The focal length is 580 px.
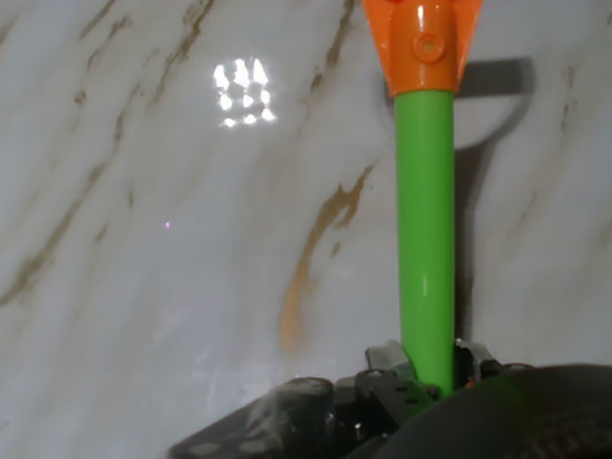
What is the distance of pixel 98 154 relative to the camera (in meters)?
0.339

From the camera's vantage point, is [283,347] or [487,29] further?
[487,29]

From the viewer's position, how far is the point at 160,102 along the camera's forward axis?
34.6 cm

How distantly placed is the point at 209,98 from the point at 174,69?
32 mm

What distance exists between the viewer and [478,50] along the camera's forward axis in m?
0.333

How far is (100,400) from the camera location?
0.962 ft

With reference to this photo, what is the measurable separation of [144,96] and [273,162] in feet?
0.300

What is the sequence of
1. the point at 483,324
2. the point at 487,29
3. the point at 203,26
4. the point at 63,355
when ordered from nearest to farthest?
the point at 483,324 < the point at 63,355 < the point at 487,29 < the point at 203,26

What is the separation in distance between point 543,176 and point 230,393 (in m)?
0.198

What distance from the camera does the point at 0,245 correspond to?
0.328 metres

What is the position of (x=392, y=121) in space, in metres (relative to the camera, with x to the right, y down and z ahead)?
(0.049, -0.061, 0.325)

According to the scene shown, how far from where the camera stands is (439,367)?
17.8cm

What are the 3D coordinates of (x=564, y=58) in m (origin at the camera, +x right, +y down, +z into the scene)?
(0.147, -0.098, 0.325)

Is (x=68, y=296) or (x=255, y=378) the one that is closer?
(x=255, y=378)

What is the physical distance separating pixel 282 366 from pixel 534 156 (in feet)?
0.571

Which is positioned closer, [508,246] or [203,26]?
[508,246]

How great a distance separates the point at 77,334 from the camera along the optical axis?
1.004 ft

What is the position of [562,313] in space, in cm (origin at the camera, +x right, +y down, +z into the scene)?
(12.6, 4.1, 28.0)

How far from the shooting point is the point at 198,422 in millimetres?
284

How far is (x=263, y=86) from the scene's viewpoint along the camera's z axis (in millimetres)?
342

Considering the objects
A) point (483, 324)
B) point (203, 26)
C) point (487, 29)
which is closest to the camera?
point (483, 324)

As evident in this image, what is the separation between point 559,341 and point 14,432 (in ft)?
0.892

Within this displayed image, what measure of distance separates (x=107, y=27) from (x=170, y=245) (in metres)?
0.154
